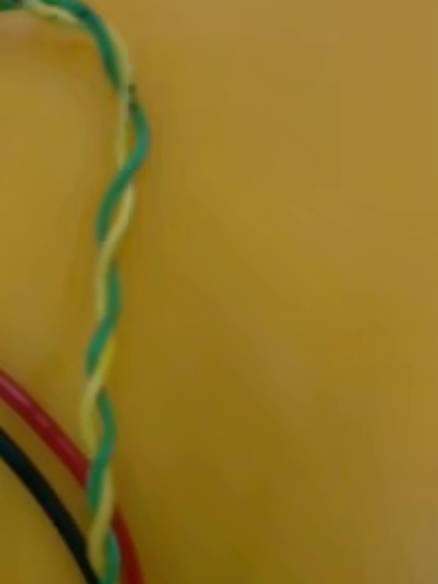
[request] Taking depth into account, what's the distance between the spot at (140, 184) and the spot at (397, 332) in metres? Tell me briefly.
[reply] About 0.027 meters.
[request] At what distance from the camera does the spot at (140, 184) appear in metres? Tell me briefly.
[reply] The camera is 0.076 meters from the spot at (140, 184).
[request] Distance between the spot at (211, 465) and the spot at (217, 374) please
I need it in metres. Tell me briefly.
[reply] Approximately 0.009 meters.
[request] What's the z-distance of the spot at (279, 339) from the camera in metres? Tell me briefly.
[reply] 0.080 meters or so.
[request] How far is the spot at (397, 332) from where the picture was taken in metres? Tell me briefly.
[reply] Approximately 0.082 meters.
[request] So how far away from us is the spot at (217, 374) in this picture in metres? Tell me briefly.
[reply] About 0.080 meters from the camera.
